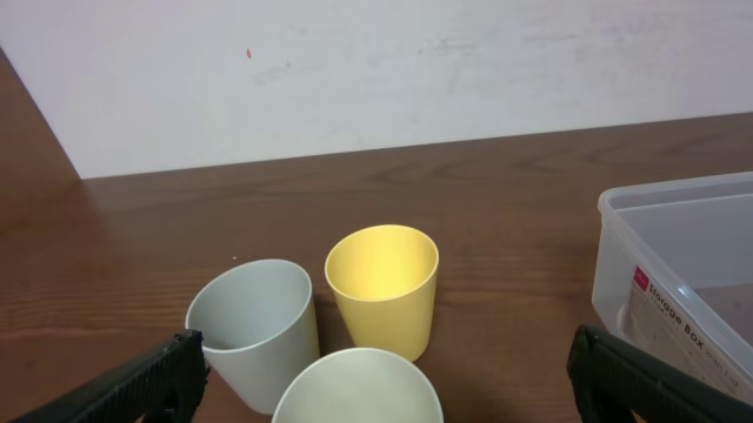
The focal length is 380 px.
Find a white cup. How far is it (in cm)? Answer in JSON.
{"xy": [252, 316], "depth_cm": 28.1}
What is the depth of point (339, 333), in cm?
31.6
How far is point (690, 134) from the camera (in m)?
0.54
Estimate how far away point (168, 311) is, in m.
0.36
